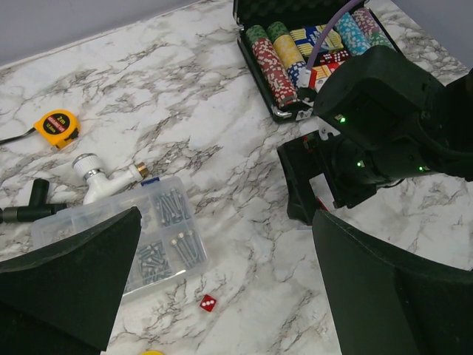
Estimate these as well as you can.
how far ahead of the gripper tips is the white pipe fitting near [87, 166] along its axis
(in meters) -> 0.20 meters
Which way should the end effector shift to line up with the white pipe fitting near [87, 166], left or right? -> Left
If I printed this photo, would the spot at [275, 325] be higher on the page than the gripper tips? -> No
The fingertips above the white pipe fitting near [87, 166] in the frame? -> No
